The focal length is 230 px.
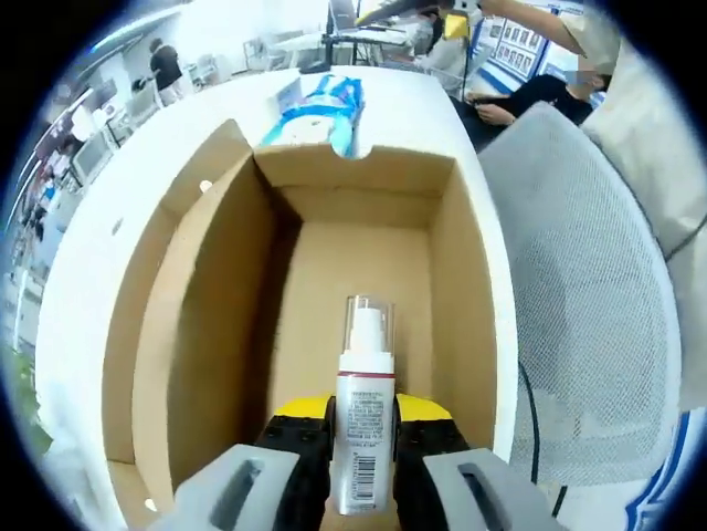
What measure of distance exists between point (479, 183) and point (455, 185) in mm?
165

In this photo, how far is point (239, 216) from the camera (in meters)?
0.139

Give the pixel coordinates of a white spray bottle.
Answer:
(366, 408)

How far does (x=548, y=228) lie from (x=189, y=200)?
412 millimetres

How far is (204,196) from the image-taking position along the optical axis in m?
0.159

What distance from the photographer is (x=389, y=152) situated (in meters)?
0.140

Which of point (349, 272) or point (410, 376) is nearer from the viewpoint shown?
point (410, 376)

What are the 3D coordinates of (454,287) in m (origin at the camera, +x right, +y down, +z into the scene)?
(0.060, -0.001, 0.147)

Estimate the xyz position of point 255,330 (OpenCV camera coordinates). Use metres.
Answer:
(-0.089, 0.034, 0.174)

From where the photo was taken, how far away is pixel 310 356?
17.2cm

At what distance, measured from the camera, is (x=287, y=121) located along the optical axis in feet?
0.817

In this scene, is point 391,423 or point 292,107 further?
point 292,107

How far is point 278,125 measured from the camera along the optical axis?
0.244m

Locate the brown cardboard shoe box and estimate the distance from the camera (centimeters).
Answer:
(222, 300), 12.8 centimeters

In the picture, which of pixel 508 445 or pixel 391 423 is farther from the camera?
pixel 508 445

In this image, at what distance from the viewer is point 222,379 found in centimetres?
12.4

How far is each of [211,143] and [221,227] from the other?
9.3 centimetres

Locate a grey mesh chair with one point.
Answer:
(586, 300)

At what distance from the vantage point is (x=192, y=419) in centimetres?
8.7

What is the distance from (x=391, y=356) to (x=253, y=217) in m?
0.140
